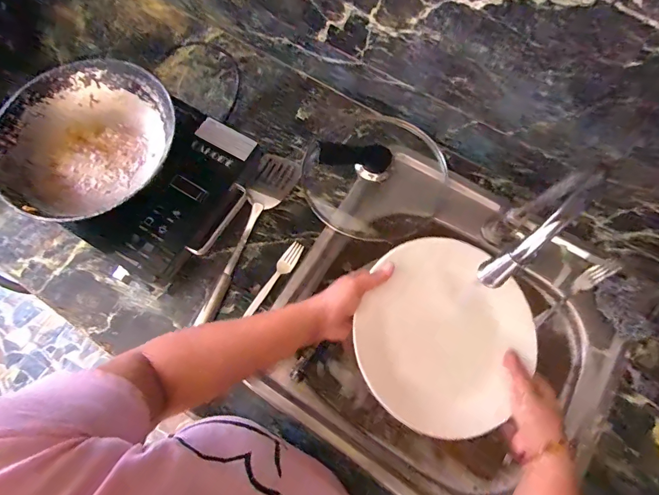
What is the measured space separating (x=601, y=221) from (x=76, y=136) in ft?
2.800

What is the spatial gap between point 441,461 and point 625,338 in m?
0.317

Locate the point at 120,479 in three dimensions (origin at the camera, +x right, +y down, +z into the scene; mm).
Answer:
(-123, 136, 214)

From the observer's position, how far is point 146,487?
222 mm

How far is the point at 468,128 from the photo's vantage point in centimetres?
64.0

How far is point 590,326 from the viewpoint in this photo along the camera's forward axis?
0.604 m

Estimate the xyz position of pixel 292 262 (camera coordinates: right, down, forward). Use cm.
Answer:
(-6.2, 2.5, 61.1)

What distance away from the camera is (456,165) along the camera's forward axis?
0.685m

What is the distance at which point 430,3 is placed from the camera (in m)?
0.494

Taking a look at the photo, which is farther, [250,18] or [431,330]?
[250,18]

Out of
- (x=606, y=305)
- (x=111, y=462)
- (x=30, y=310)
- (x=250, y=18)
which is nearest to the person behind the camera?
(x=111, y=462)

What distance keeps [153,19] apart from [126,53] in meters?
0.088

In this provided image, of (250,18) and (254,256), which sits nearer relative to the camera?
(254,256)

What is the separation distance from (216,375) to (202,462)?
17.1cm

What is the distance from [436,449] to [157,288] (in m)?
0.481

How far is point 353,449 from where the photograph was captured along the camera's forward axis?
0.554 m

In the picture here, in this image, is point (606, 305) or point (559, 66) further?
point (606, 305)

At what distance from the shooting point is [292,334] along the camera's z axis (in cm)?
46.7

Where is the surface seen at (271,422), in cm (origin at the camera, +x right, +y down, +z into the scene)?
(-8.4, 24.8, 53.7)

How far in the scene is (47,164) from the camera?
0.563 metres

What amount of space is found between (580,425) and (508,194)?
0.364 metres

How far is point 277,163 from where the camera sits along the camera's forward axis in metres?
0.652

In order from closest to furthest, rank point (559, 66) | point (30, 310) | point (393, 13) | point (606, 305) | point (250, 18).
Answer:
point (559, 66), point (393, 13), point (606, 305), point (250, 18), point (30, 310)
